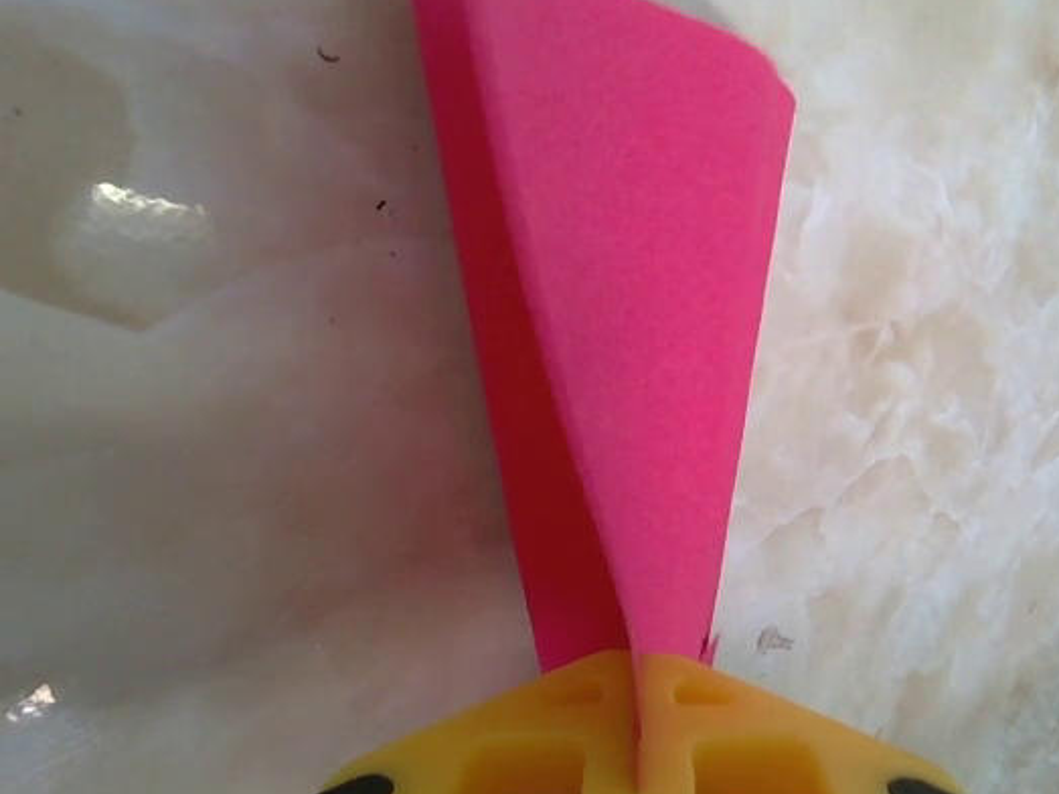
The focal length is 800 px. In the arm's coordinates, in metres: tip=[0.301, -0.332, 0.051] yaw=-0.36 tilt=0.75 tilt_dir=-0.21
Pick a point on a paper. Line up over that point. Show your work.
Paper: pixel (614, 132)
Spot straight below the gripper: (475, 568)
Gap right in the image ≈ 0.026 m
Gap up in the image ≈ 0.061 m
Image right, in the arm's axes = (cos(yaw), sin(yaw)) = (cos(-0.36), sin(-0.36)) = (0.936, -0.352)
Image up, in the arm's axes = (-sin(yaw), cos(yaw)) = (0.352, 0.936)
Move = gap right · image right + gap up · image up = 0.026 · (0.936, -0.352) + 0.061 · (0.352, 0.936) = (0.046, 0.048) m
Target = tip + move = (0.301, -0.332) + (0.046, 0.048) = (0.347, -0.284) m
Length of the move = √(0.046² + 0.048²) = 0.066 m
Lined up to begin with (within 0.02 m)? 0.066 ≥ 0.02, so no
